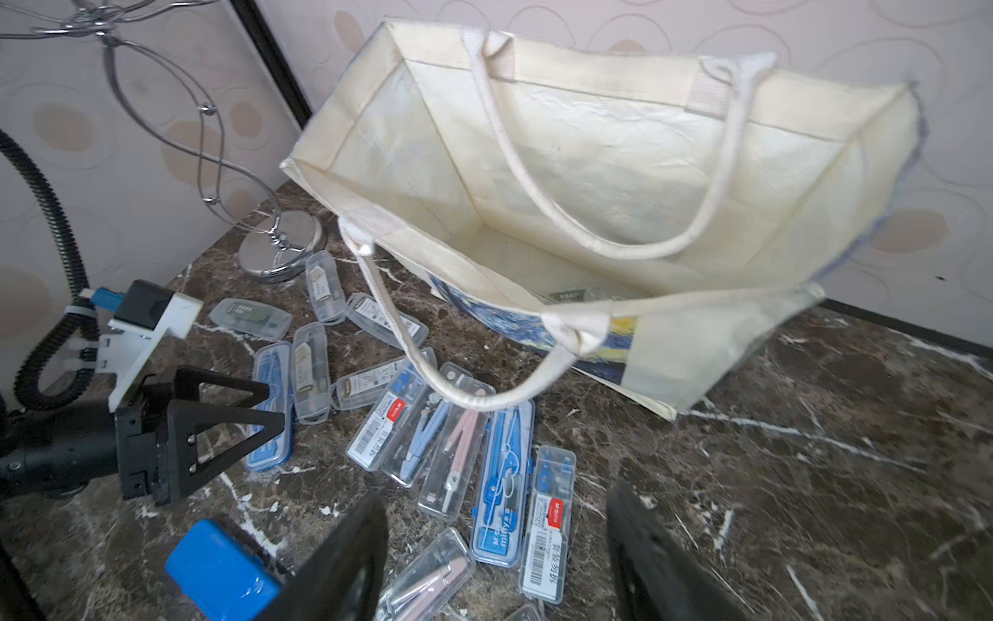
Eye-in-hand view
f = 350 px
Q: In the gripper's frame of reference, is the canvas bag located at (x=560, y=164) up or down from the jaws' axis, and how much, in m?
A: 0.052m up
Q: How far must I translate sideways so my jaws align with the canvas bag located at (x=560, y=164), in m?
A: 0.063m to the right
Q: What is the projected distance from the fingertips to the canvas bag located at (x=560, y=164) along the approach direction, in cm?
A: 31.1cm
